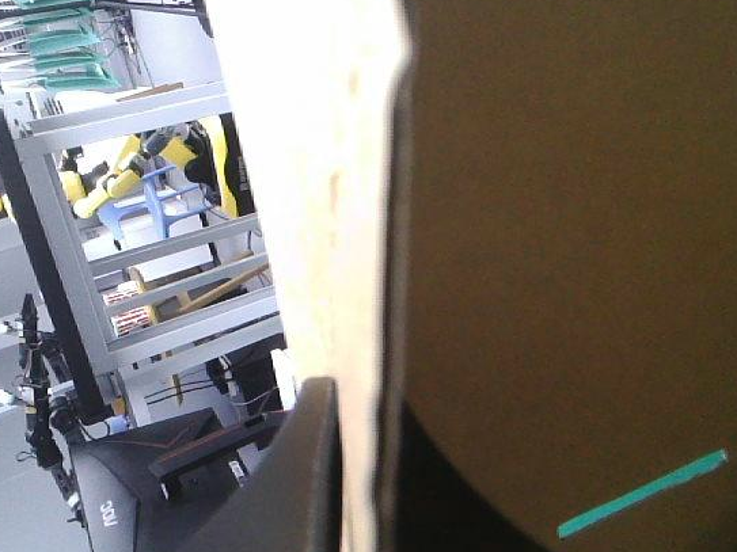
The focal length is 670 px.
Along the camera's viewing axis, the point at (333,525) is 8.2 centimetres out.
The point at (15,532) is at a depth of 248.1 centimetres.
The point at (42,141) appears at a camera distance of 100.4 centimetres.
